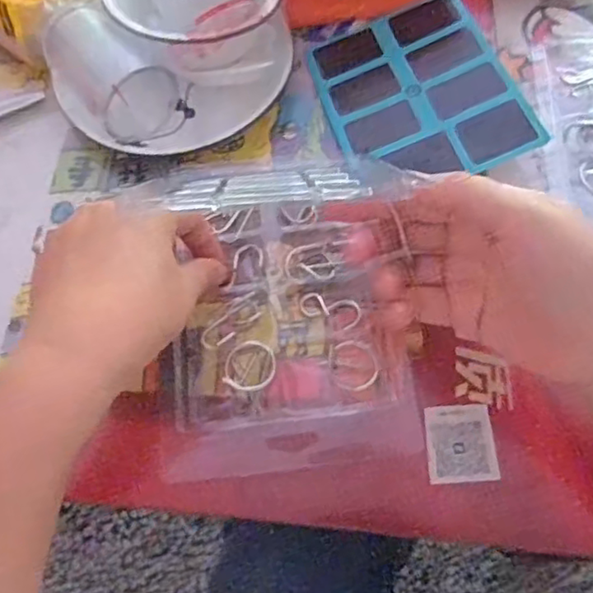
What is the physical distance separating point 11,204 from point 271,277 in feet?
0.58

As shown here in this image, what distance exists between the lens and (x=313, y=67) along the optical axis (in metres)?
0.43

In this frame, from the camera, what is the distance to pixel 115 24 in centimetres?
37.7

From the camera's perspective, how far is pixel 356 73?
0.42 metres

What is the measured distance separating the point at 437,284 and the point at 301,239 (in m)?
0.09

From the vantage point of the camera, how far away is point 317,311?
14.19 inches

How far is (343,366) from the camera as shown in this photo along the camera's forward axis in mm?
340

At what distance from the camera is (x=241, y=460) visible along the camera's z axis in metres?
0.31

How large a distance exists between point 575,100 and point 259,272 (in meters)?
0.22

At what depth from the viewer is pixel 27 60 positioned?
0.42 m

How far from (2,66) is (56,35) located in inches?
3.17

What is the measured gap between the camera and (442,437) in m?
0.33

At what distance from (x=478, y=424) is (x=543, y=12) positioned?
304 mm

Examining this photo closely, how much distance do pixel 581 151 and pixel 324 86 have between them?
0.17 meters

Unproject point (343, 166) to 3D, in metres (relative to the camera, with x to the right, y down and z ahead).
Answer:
(0.030, -0.082, 0.394)

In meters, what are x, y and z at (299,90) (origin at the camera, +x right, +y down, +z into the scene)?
(0.002, -0.142, 0.429)

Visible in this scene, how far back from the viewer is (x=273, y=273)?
1.212ft

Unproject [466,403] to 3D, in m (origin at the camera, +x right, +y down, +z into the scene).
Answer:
(0.092, 0.058, 0.338)
